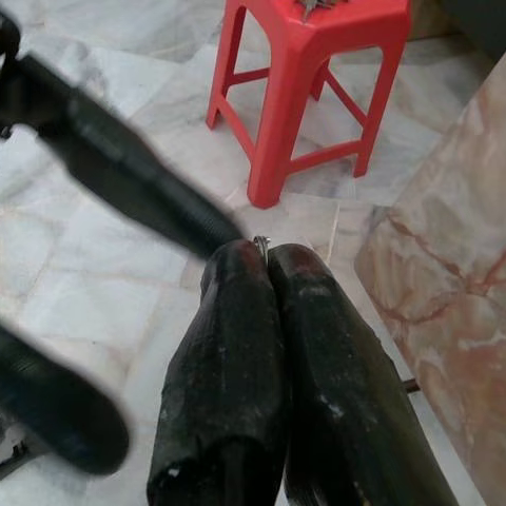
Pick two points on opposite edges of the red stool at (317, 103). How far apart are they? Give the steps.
Actual size: about 42.0 cm
Edge pixels: (210, 103), (385, 103)
Size in the image = 385 - 210 = 175 px
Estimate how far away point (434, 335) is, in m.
0.55
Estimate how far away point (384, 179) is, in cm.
109.9
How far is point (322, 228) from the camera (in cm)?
99.8
